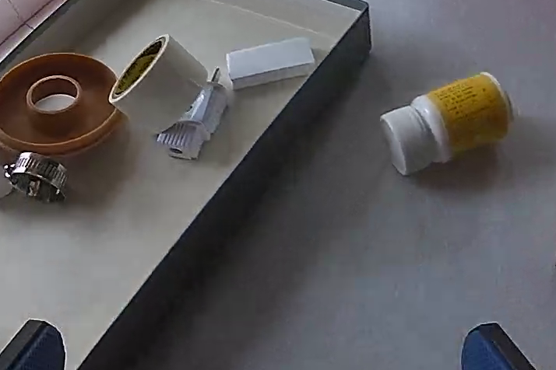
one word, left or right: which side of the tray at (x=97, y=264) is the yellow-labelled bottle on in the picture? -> right
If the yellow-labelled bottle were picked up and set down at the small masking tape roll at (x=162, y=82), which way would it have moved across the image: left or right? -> left
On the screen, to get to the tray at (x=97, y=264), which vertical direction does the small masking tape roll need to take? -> down
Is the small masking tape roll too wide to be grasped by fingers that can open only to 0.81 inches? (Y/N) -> Y
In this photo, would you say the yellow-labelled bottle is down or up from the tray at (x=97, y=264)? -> up
